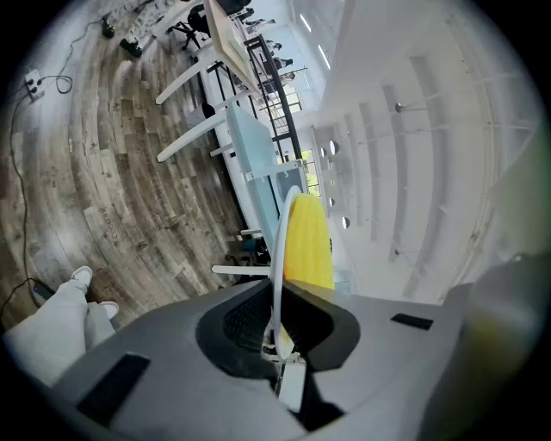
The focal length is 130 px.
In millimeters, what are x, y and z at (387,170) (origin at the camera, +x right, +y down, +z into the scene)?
(3731, -1600, 3351)

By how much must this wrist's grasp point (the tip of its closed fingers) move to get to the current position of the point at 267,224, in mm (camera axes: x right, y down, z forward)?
(-51, -18, 677)

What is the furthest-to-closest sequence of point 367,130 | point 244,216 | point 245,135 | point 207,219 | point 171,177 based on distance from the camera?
1. point 367,130
2. point 244,216
3. point 207,219
4. point 171,177
5. point 245,135

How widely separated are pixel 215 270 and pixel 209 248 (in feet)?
0.753

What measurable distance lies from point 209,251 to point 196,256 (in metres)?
0.166

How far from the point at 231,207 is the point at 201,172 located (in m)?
0.589

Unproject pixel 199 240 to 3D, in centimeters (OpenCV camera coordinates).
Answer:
(-71.6, 21.1, 113.6)

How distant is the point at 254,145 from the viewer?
28.50 inches

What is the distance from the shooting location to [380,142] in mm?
3222

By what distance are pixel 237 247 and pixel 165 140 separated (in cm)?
144.0

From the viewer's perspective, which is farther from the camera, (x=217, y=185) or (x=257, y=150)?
(x=217, y=185)

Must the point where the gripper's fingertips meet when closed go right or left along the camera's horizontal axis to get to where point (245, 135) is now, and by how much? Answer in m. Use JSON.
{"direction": "left", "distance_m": 0.163}

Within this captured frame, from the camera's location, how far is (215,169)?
1480 millimetres

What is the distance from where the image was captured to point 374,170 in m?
4.099

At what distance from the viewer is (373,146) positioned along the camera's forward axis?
3.715 m

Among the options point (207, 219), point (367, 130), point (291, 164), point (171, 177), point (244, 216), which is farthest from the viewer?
point (367, 130)

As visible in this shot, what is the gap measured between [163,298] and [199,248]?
535mm

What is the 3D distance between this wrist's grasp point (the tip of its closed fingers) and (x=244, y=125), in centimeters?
79.7

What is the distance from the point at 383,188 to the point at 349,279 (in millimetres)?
4652

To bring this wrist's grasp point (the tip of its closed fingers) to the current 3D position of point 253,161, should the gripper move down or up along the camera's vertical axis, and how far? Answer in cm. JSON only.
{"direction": "up", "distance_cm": 36.7}

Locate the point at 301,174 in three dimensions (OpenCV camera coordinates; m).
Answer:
(0.182, -0.296, 0.836)

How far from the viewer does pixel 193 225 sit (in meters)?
1.097

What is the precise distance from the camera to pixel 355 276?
5.577 metres

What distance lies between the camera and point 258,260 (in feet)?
6.076

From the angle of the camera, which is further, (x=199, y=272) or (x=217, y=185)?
(x=217, y=185)

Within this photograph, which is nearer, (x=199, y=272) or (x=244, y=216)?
(x=199, y=272)

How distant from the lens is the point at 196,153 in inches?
47.31
